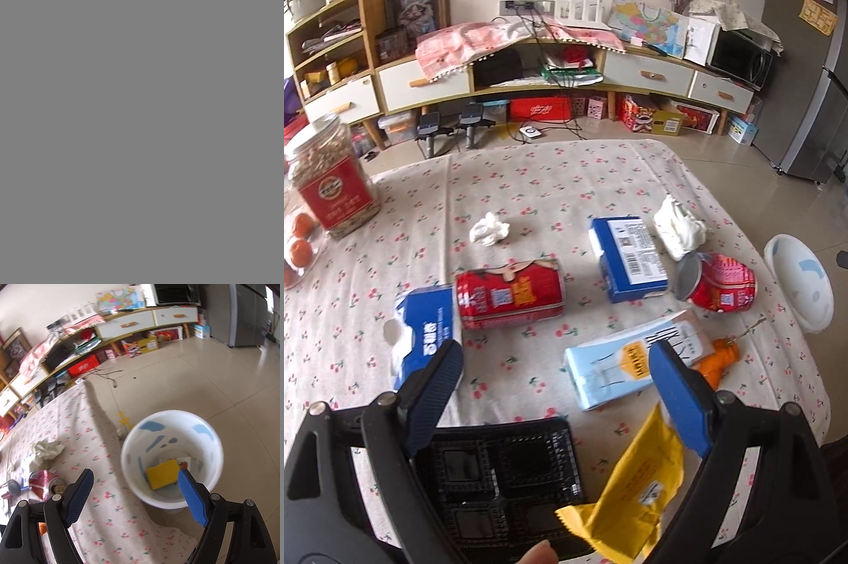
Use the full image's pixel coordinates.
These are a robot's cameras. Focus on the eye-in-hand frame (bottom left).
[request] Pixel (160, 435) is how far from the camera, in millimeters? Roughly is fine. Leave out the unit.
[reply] 330
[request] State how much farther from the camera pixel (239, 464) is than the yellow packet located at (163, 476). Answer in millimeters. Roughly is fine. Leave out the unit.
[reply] 107
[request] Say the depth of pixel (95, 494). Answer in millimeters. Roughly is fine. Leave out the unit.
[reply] 199
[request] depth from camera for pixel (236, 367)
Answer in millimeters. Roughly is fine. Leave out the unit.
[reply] 781
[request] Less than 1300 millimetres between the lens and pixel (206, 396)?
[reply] Yes
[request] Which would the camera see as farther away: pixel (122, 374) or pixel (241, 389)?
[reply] pixel (122, 374)
